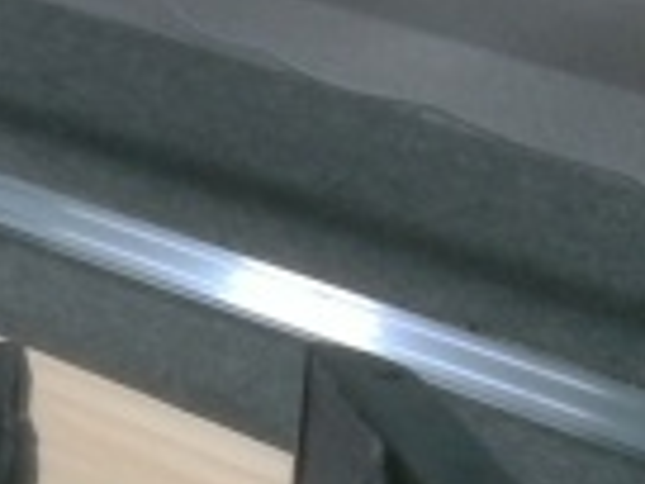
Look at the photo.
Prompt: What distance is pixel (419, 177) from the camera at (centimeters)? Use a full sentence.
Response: The camera sees pixel (419, 177) at a depth of 145.7 centimeters.

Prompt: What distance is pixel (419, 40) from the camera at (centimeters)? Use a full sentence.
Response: The camera sees pixel (419, 40) at a depth of 167.2 centimeters.

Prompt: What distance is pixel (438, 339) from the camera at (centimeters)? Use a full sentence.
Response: The camera sees pixel (438, 339) at a depth of 124.6 centimeters.

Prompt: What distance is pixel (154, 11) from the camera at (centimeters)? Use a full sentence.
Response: The camera sees pixel (154, 11) at a depth of 160.7 centimeters.

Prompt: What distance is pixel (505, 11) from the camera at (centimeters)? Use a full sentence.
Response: The camera sees pixel (505, 11) at a depth of 176.3 centimeters.

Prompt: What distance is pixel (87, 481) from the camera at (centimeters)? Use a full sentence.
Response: The camera sees pixel (87, 481) at a depth of 34.4 centimeters.

